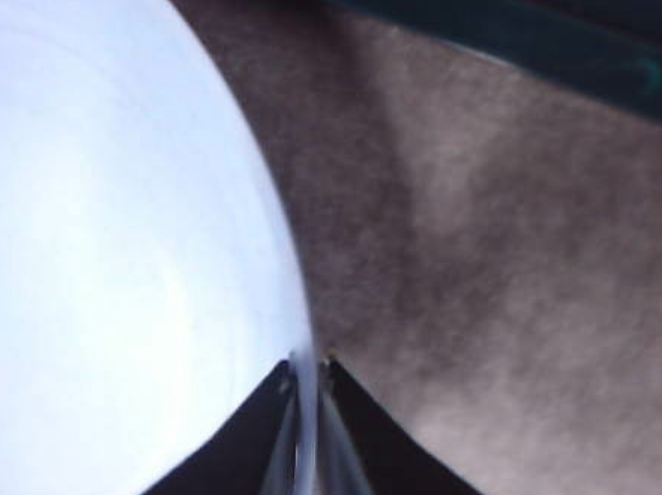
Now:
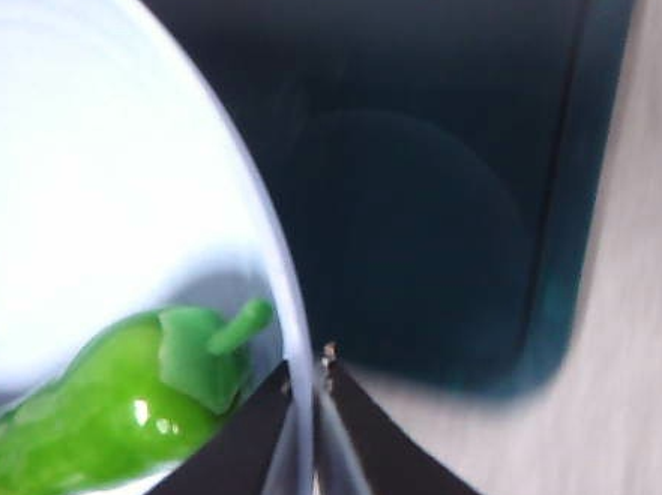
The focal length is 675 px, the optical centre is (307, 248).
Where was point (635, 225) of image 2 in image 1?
out of view
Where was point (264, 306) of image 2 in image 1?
moved
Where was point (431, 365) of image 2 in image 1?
[589, 52]
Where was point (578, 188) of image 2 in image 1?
out of view
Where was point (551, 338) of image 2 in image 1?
out of view
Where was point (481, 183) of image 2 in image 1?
out of view
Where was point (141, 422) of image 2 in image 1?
out of view
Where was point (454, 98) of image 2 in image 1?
out of view
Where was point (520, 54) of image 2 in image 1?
out of view
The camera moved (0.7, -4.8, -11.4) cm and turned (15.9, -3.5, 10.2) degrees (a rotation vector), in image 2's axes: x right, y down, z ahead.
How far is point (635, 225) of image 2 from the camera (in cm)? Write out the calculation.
Same point in image 1: out of view, so can't triangulate
Depth by eye ≈ 20.2 cm
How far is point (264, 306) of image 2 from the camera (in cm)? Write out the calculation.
Same point in image 1: it moved, so can't triangulate
Depth by eye ≈ 13.3 cm
